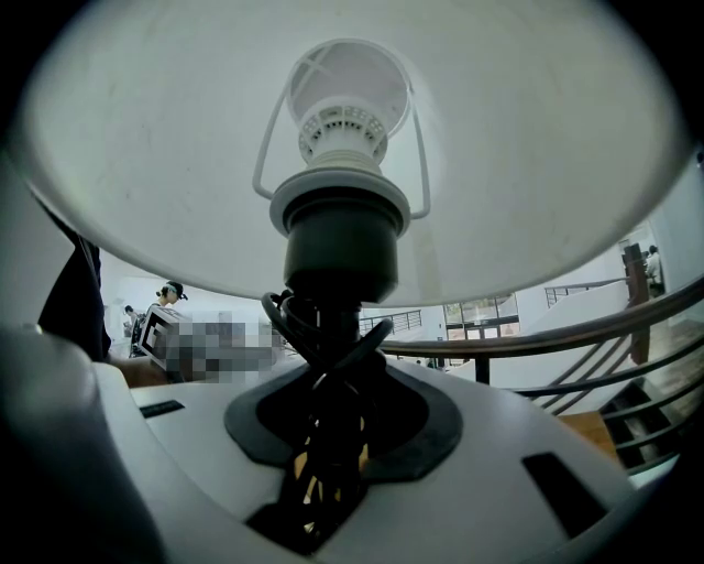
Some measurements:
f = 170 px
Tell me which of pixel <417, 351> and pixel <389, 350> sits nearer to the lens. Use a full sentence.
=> Between pixel <417, 351> and pixel <389, 350>, the lens is nearest to pixel <417, 351>.
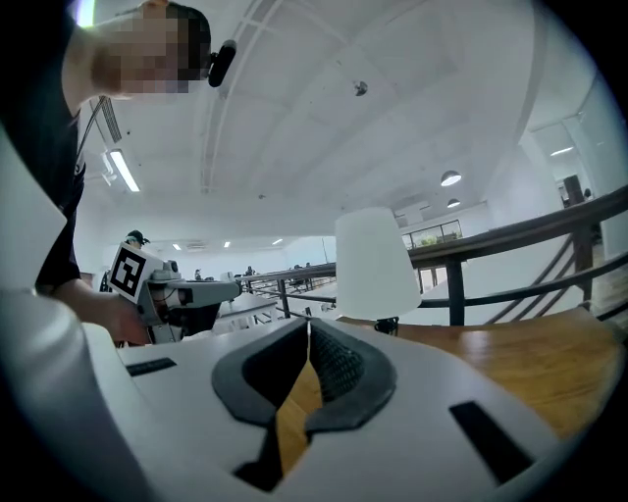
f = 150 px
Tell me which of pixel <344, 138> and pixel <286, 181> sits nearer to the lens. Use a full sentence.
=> Between pixel <344, 138> and pixel <286, 181>, the lens is nearest to pixel <344, 138>.
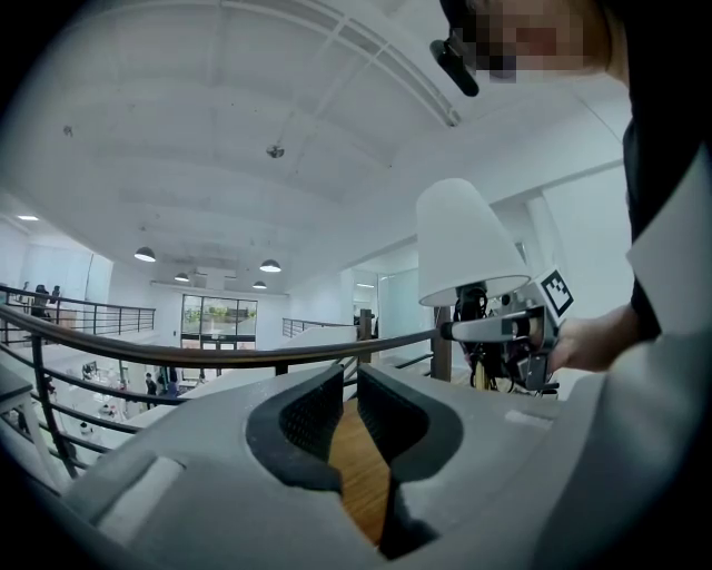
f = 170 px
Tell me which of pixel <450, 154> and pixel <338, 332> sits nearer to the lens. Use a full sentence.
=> Between pixel <450, 154> and pixel <338, 332>, the lens is nearest to pixel <450, 154>.
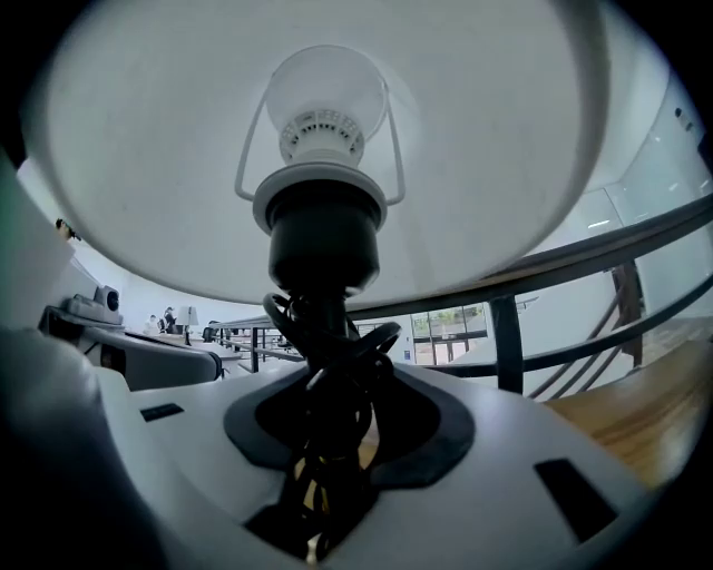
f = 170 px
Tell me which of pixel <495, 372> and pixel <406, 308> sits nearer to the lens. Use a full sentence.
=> Between pixel <495, 372> and pixel <406, 308>, the lens is nearest to pixel <495, 372>.
